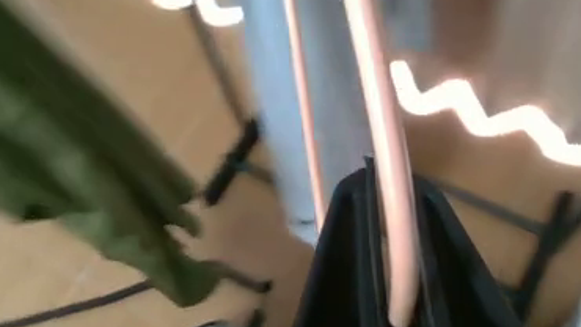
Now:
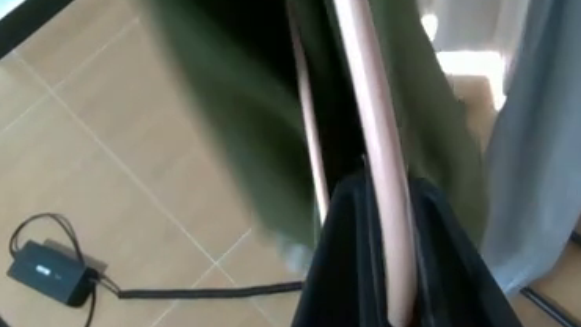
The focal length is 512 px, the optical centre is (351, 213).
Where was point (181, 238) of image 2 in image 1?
[40, 260]
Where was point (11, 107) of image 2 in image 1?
out of view
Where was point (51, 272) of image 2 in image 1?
out of view
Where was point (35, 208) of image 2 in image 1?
out of view
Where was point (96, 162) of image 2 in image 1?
out of view
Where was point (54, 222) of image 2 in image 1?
out of view
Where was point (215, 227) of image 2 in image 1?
[74, 241]
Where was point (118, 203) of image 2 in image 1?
out of view
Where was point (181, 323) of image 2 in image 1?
out of view
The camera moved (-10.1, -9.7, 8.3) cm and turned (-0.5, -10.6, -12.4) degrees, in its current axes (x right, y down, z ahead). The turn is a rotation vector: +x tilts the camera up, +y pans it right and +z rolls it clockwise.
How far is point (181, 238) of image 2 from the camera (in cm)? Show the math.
Match in image 1: (40, 260)
Lens distortion: small
With the camera's turn undone = (40, 260) rotated by (0.5, 10.6, 12.4) degrees = (155, 199)
Parallax in y = 199 - 238 = -39 px
Pixels from centre = 199 - 213 = -14 px
Depth = (focal length × move down - pixels from centre × move ahead) / parallax = (512 × (-9.7) - (-14) × 8.3) / (-39) = (-4966.4 - (-116.2)) / (-39) = -4850.2 / (-39) = 124.4 cm
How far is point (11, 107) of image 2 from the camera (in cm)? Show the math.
Match in image 1: out of view, so can't triangulate
Estimated depth ≈ 149.7 cm
